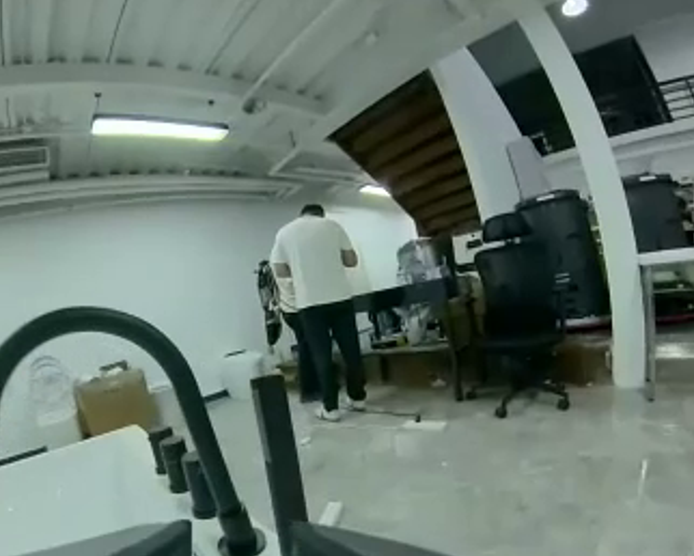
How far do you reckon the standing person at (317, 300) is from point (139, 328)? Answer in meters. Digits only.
2.09
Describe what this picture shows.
A workshop-like room with white walls and a shiny floor, where someone in a white top and dark trousers stands with their back to the camera near a cluttered table and a black office chair.
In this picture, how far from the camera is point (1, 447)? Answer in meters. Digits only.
1.62
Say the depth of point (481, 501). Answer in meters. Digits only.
1.12
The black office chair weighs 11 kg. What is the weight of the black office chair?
11 kg
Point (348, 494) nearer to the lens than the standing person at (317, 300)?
yes
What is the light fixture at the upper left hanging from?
The ceiling
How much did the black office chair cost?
I can't tell the chair's price from a photo.
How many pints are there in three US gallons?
There are 24 US pints in three US gallons.
